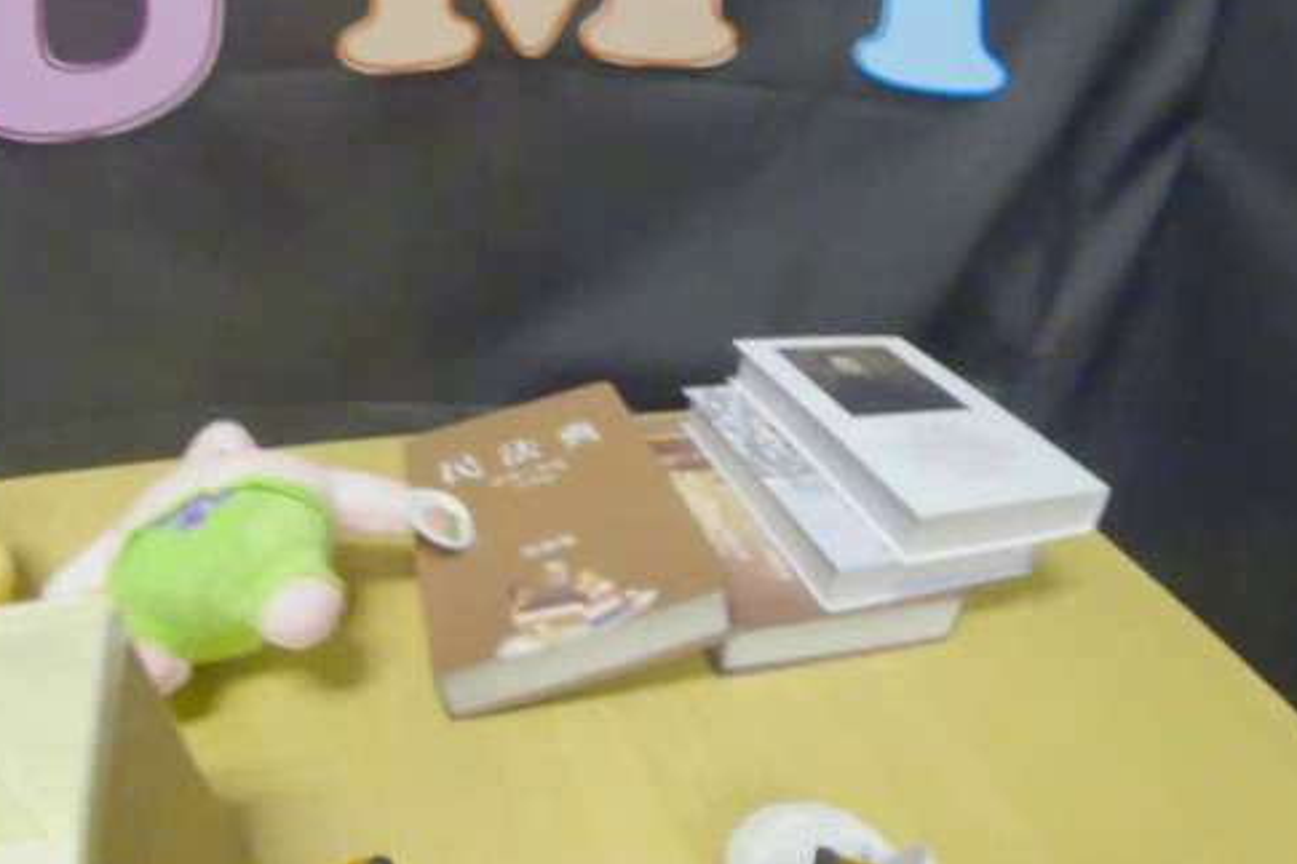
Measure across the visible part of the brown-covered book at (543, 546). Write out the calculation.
True span ≈ 16.7 cm
Edges: (417, 585), (681, 505)
Span in the image = √((681 - 417)² + (585 - 505)²) = 276 px
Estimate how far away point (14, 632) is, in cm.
26.5
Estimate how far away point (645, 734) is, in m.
0.465
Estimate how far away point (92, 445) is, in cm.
79.7
